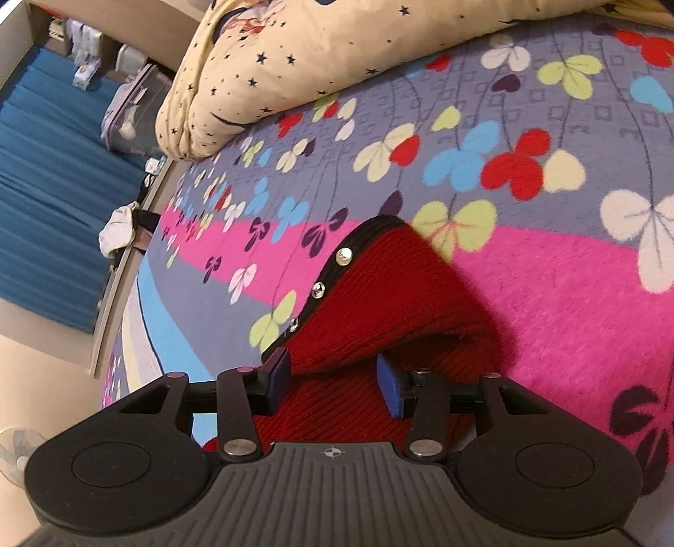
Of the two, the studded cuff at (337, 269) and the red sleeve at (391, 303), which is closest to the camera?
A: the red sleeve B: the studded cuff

A

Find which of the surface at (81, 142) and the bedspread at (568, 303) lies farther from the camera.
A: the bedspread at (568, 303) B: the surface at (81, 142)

B

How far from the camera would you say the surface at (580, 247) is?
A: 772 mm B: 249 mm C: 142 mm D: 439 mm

C

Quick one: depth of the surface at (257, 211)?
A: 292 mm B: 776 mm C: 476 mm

C

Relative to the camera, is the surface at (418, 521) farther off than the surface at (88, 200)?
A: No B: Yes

A

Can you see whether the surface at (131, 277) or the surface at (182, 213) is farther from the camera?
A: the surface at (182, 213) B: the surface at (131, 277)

B

